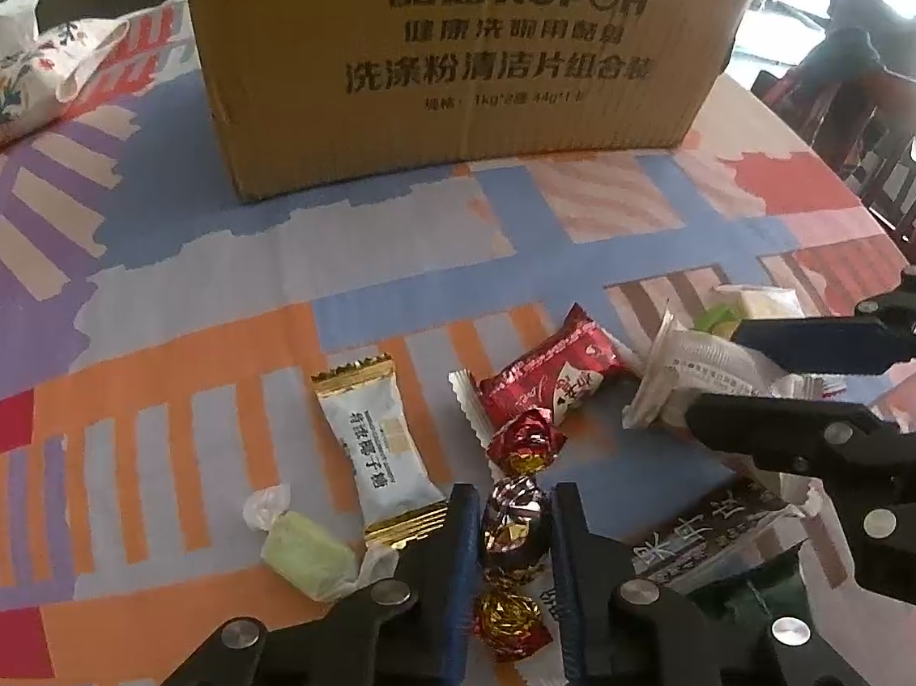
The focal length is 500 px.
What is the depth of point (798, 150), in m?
0.285
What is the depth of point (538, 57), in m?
0.170
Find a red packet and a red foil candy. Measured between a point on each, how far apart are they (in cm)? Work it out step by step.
Red packet: pixel (560, 374), depth ≈ 14.4 cm
Red foil candy: pixel (524, 442), depth ≈ 12.9 cm
Offset across the image ≈ 2.1 cm
Depth offset = 14.4 - 12.9 = 1.5 cm
Straight-line distance = √(offset across the image² + depth offset²) = √(2.1² + 1.5²) = 2.6 cm
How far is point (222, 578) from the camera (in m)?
0.116
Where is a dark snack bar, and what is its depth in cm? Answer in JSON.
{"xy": [706, 535], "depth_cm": 12.8}
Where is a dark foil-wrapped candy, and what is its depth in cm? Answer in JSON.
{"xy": [513, 525], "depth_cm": 11.3}
